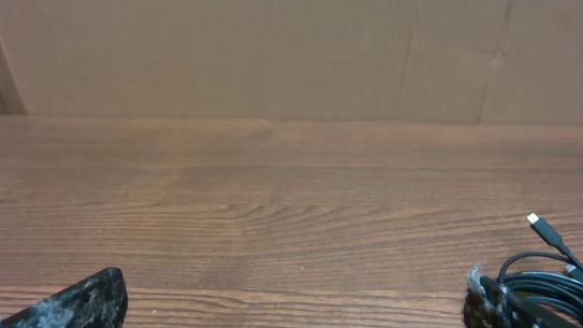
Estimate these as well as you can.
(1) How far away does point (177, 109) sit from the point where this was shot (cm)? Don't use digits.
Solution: sixty-two centimetres
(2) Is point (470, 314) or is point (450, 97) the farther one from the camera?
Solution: point (450, 97)
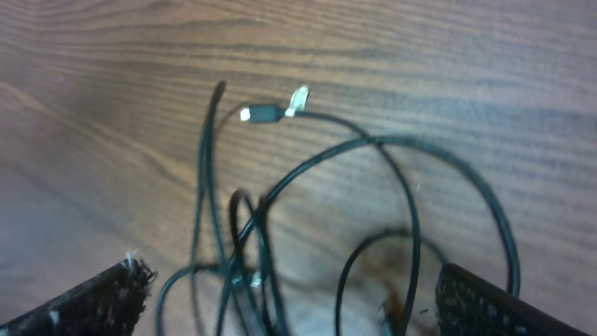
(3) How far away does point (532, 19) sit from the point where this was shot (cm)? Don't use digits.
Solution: sixteen centimetres
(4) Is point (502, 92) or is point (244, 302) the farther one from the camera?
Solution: point (244, 302)
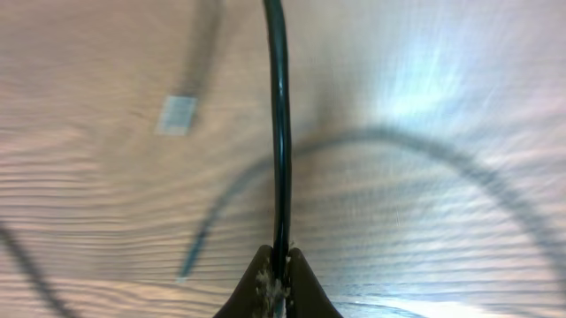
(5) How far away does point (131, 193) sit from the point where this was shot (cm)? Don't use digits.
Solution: twenty centimetres
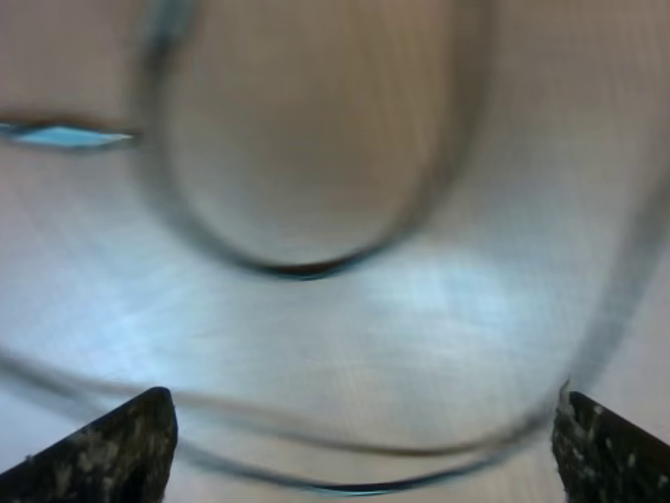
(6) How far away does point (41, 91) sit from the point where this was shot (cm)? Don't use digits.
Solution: twenty centimetres
